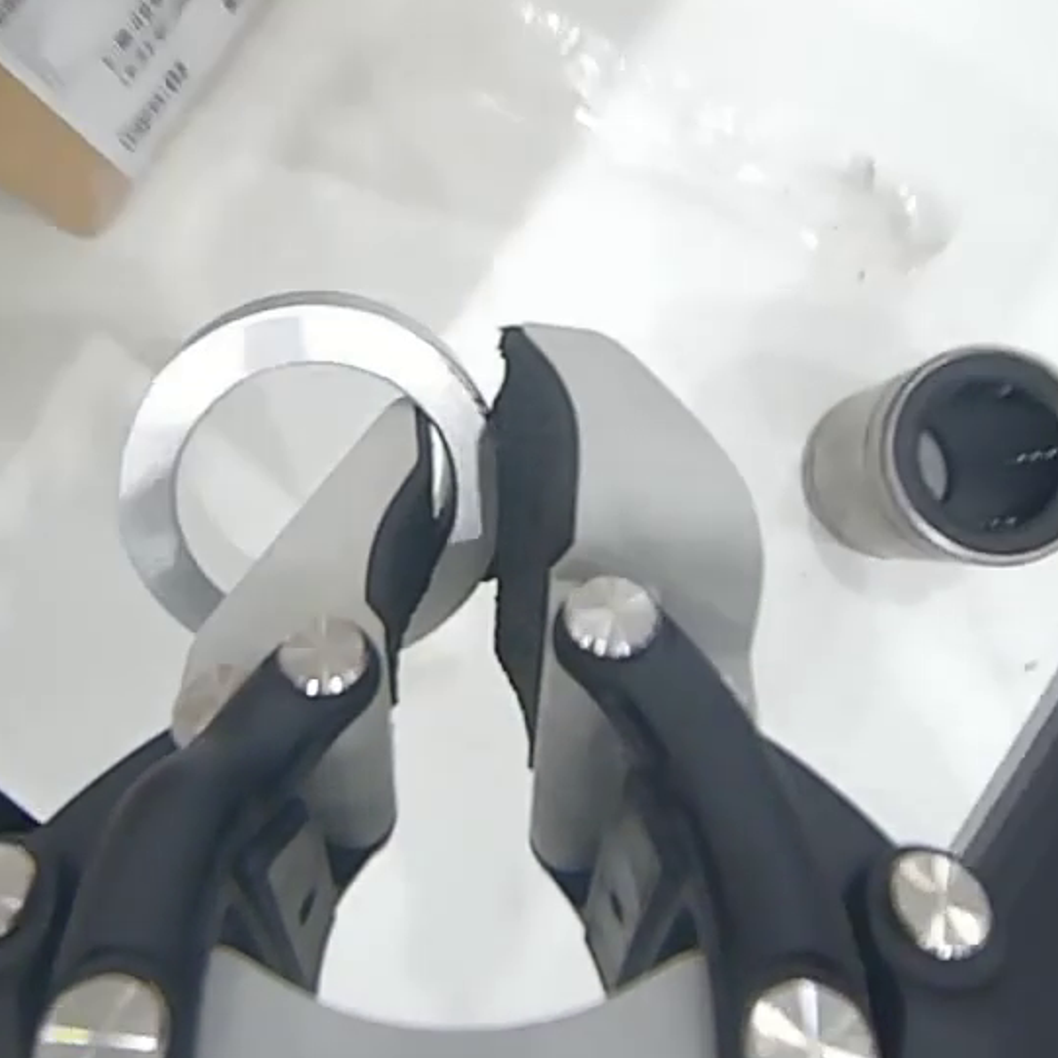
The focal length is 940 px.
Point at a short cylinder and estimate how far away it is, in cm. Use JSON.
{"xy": [953, 459], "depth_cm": 24.9}
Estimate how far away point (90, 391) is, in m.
0.305
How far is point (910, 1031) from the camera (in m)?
0.063
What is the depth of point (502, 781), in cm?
27.8
